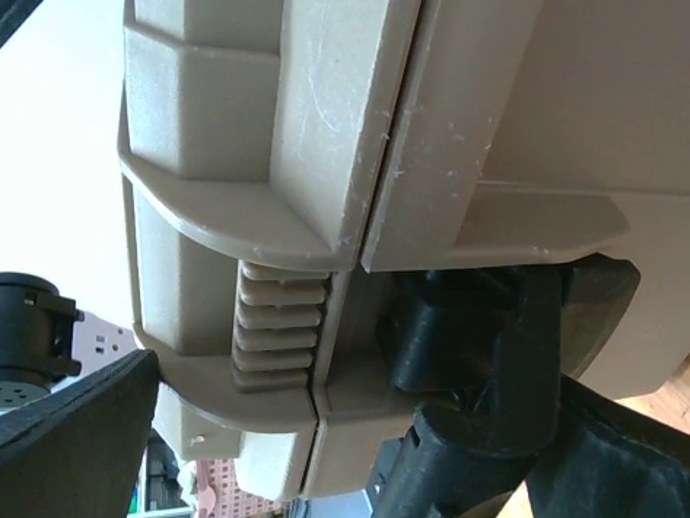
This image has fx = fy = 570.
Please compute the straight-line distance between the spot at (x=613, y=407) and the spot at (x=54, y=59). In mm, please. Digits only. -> 789
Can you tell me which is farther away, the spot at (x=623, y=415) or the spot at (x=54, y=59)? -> spot at (x=54, y=59)
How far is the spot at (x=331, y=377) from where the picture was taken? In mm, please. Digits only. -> 151
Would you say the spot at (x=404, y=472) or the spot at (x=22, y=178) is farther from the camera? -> spot at (x=22, y=178)
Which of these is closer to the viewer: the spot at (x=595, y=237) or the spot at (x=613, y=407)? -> spot at (x=613, y=407)
